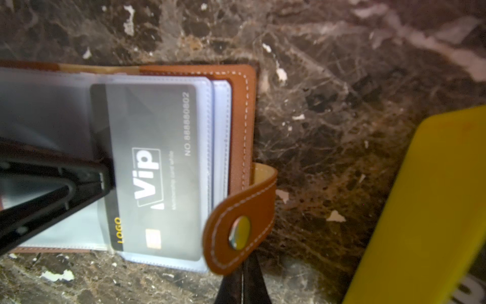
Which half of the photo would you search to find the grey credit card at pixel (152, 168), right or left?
left

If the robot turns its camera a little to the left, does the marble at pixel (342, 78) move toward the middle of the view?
no

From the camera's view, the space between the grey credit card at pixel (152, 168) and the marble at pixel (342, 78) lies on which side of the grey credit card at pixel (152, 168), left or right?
right

